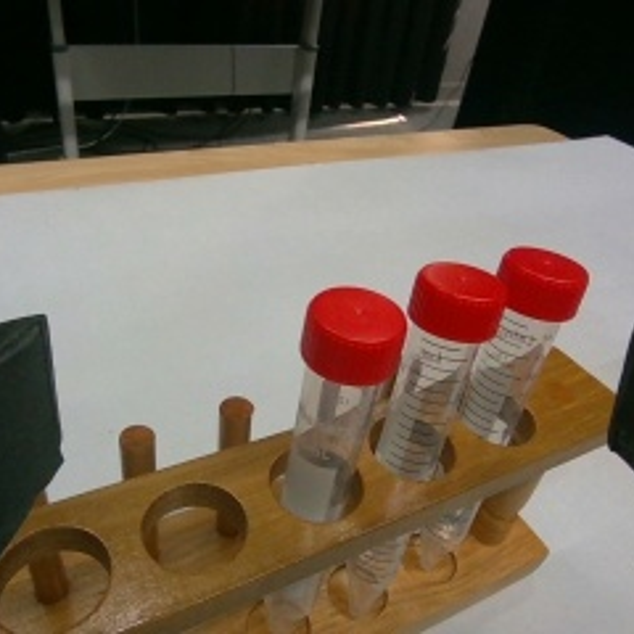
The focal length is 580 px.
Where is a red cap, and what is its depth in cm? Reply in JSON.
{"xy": [352, 344], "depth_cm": 10.7}
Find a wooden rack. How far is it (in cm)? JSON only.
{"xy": [99, 556], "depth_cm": 12.2}
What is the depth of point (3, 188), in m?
0.443
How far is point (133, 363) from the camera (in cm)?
28.6
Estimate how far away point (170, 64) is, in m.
1.708
